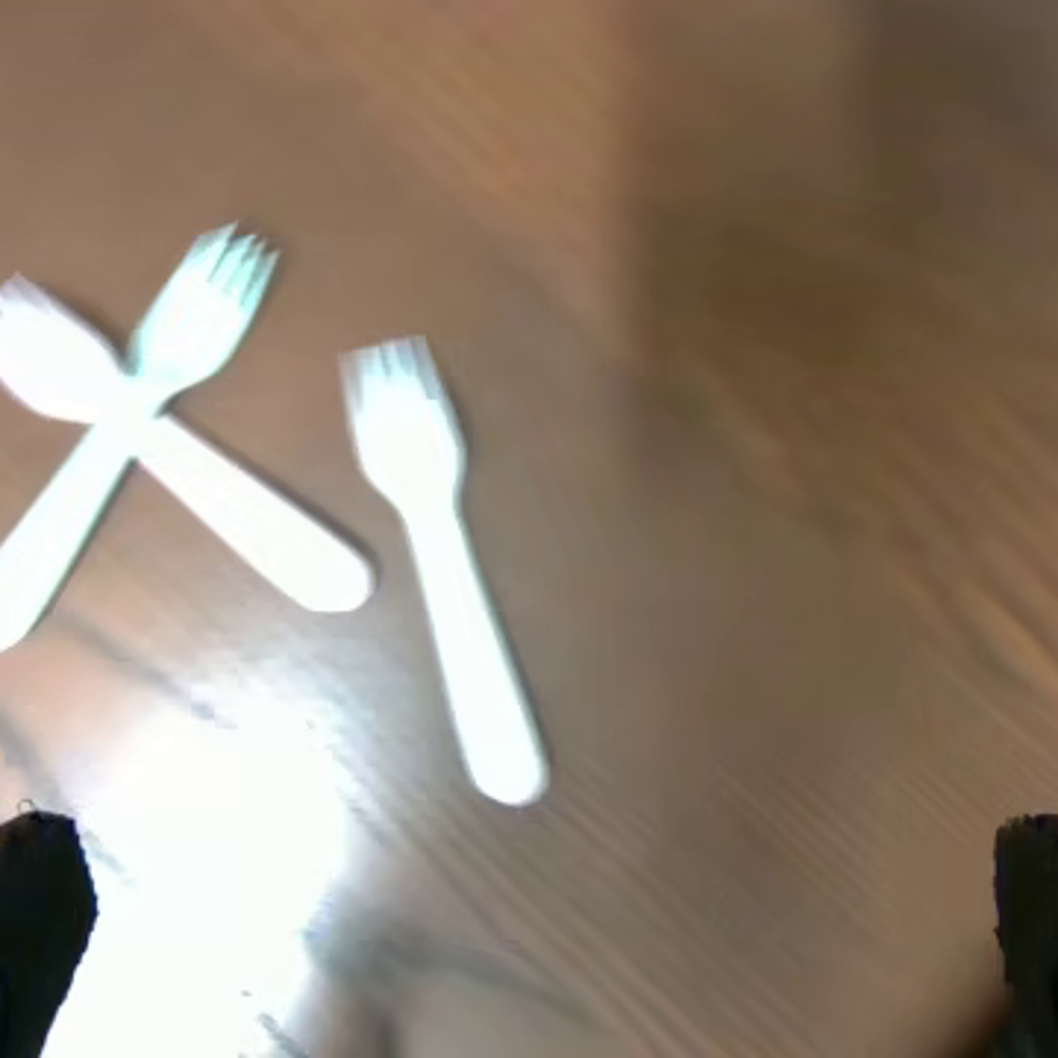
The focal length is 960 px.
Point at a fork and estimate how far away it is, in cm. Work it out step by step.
Pixel: (412, 454)
Edge pixels: (379, 348), (516, 804)
Span in pixels = sqrt((516 - 379)^2 + (804 - 348)^2) = 476 px
Real span ≈ 16.1 cm
Distance = focal length * real span / span in pixels = 960 * 16.1 / 476 = 32.5 cm
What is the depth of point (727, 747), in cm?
32.9
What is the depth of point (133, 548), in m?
0.322
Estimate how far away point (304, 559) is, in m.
0.319
